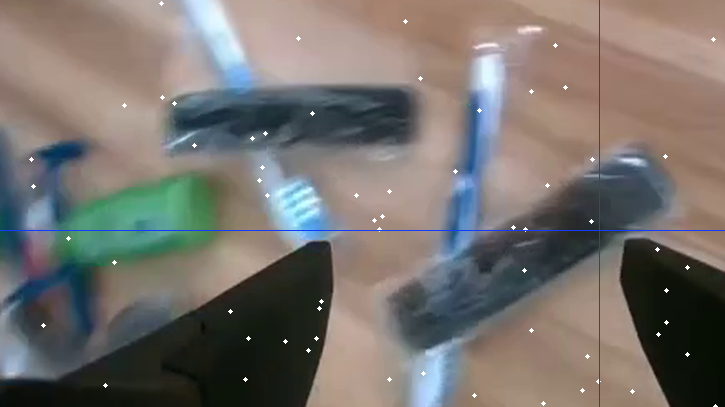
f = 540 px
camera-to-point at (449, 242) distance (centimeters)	24
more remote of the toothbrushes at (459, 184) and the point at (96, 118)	point at (96, 118)
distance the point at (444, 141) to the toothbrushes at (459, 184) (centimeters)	2
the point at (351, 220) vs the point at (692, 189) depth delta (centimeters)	7
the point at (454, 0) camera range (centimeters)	23
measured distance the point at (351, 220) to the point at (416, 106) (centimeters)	6
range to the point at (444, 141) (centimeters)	24
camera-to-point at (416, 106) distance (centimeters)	25
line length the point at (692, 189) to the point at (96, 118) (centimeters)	32
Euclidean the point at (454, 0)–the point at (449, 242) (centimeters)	11
